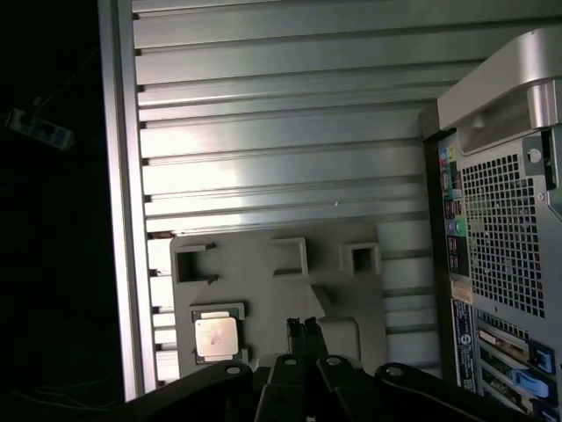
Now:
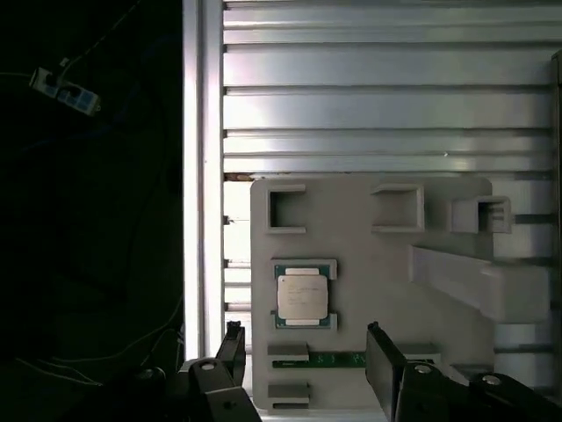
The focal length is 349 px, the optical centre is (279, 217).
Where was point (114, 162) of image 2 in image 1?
[91, 193]
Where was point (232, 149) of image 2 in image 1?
[153, 211]
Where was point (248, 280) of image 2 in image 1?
[174, 325]
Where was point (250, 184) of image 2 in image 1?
[169, 241]
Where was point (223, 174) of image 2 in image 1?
[147, 234]
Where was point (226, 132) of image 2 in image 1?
[149, 197]
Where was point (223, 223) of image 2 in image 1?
[150, 276]
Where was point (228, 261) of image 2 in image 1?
[159, 307]
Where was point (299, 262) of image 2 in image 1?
[212, 307]
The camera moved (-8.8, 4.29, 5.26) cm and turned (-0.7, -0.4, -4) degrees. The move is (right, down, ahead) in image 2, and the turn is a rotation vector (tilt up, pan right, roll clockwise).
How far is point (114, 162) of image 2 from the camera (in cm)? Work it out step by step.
Match in image 1: (91, 193)
Lens distortion: small
Without the rotation = (91, 193) rotated by (0.7, 0.4, 4) degrees = (96, 176)
Parallax in x = 96 - 114 = -18 px
Pixels from centre = 96 - 279 = -183 px
Depth = (focal length * move right - pixels from centre * move ahead) / parallax = (349 * (-8.8) - (-183) * 5.26) / (-18) = (-3071.2 - (-962.58)) / (-18) = -2108.62 / (-18) = 117.1 cm
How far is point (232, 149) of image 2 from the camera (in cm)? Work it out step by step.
Match in image 1: (153, 211)
Lens distortion: small
Without the rotation = (153, 211) rotated by (0.7, 0.4, 4) degrees = (157, 198)
Parallax in x = 157 - 232 = -75 px
Pixels from centre = 157 - 279 = -122 px
Depth = (focal length * move right - pixels from centre * move ahead) / parallax = (349 * (-8.8) - (-122) * 5.26) / (-75) = (-3071.2 - (-641.72)) / (-75) = -2429.48 / (-75) = 32.4 cm
